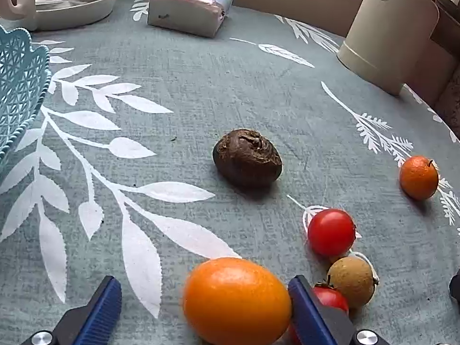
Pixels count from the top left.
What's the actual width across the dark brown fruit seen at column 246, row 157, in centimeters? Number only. 4.0
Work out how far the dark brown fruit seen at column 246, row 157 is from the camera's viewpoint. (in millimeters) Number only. 164
